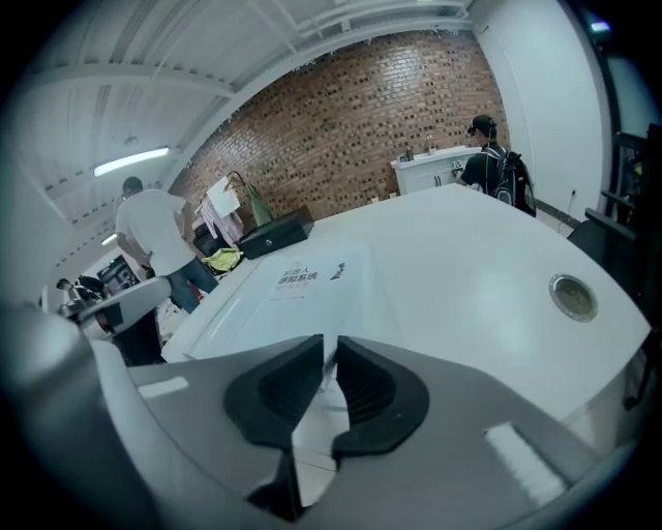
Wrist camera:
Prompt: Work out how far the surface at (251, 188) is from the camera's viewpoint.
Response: 72.0 in.

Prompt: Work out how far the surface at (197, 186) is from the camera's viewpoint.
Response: 91.4 in.

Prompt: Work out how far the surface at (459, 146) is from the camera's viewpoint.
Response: 52.6 in.

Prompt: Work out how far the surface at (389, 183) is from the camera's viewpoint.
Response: 71.5 in.

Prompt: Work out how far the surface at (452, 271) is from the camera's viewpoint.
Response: 6.5 in.

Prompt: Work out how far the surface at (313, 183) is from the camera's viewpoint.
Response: 79.3 in.

